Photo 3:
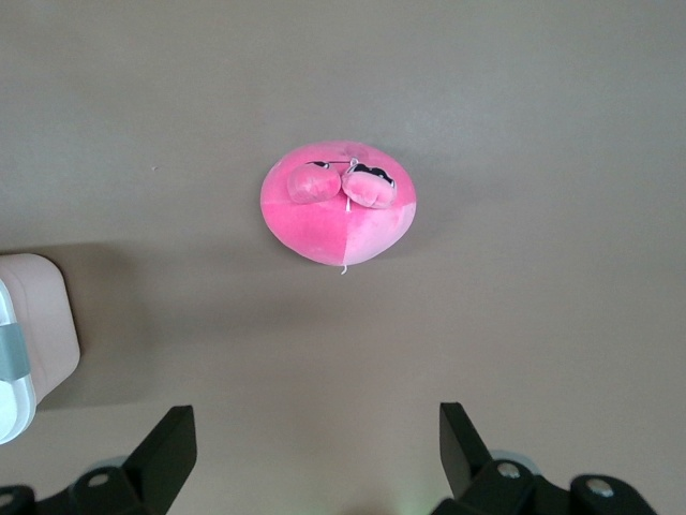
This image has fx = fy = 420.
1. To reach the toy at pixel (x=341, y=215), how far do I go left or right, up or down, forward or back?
0.9 cm right, then 7.4 cm up, then 28.5 cm forward
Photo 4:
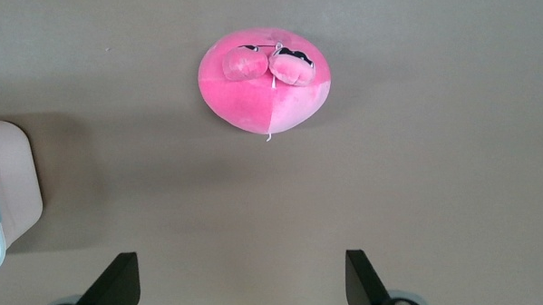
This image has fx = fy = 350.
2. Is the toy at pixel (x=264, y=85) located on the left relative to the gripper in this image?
no
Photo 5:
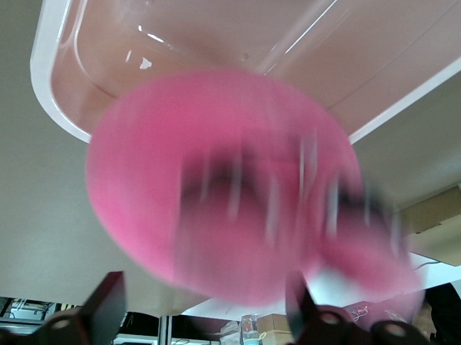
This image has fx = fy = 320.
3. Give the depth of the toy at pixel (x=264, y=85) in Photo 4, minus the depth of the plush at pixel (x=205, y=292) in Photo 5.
27.4 cm
